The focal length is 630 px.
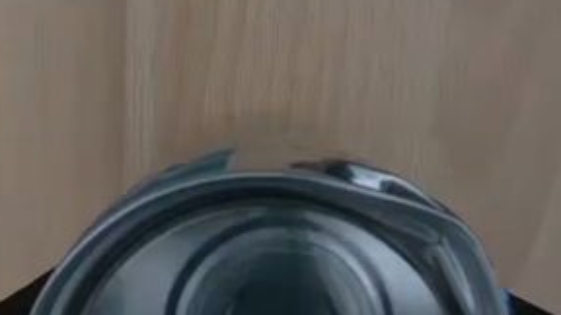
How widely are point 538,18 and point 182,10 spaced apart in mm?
105

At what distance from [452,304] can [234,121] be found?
0.132 metres

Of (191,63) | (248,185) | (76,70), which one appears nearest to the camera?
(248,185)

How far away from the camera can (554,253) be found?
0.688 ft

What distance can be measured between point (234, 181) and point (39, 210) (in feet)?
0.639

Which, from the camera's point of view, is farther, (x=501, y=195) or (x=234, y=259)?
(x=501, y=195)

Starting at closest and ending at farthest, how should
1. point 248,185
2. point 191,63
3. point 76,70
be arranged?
point 248,185 → point 191,63 → point 76,70

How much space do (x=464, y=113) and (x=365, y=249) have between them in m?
0.143

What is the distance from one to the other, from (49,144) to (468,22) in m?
0.151

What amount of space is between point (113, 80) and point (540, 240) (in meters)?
0.154

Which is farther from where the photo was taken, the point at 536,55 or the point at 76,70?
the point at 76,70

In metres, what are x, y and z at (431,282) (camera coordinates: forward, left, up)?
(0.067, -0.015, -0.013)

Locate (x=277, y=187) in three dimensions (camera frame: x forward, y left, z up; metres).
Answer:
(0.064, 0.001, -0.003)

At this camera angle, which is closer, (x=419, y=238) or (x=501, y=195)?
(x=419, y=238)

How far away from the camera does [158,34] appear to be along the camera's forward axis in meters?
0.187

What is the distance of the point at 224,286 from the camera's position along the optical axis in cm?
6.5

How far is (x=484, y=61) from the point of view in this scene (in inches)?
7.80

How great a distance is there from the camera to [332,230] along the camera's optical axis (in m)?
0.066

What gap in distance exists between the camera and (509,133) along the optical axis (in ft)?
0.664

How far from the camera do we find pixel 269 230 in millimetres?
65

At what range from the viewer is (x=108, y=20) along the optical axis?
0.227 meters

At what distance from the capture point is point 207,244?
0.211 ft

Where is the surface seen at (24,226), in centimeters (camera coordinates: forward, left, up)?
(23.6, 10.1, -2.7)
